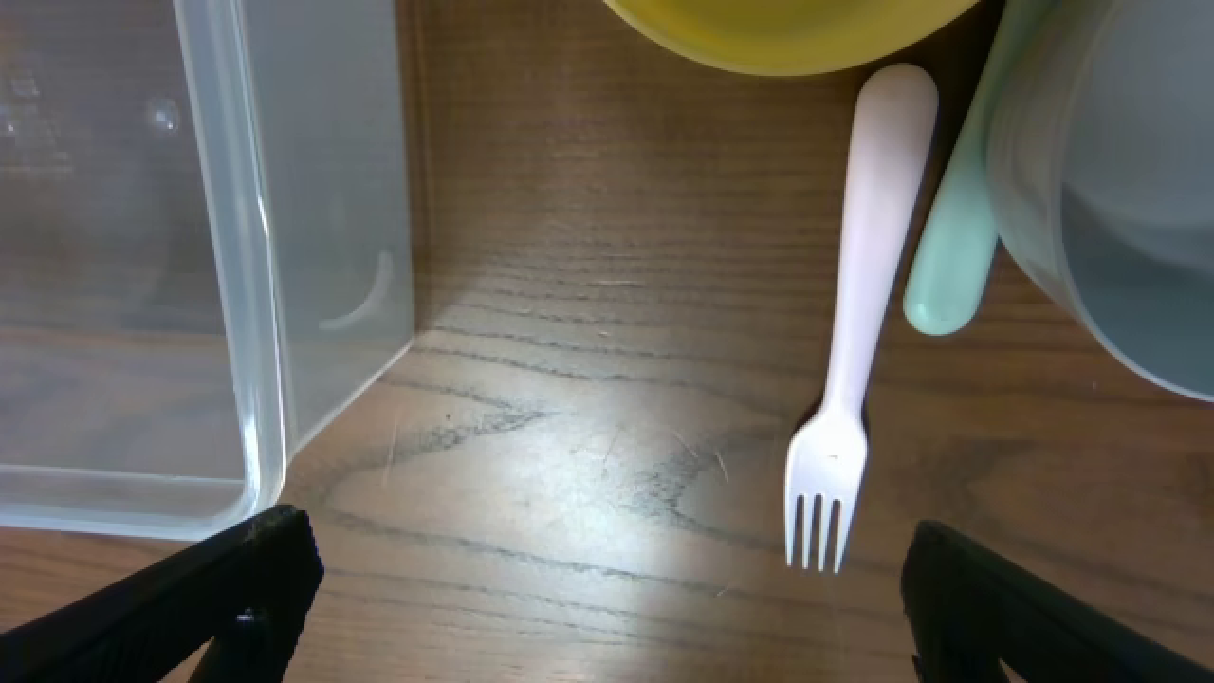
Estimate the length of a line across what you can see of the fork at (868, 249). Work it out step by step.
True span ≈ 16.8 cm
Opposite edges: (806, 568), (905, 65)
Span in pixels = √((905 - 806)² + (568 - 65)²) = 513 px
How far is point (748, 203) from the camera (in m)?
0.190
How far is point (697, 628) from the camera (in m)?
0.238
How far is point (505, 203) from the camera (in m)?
0.201
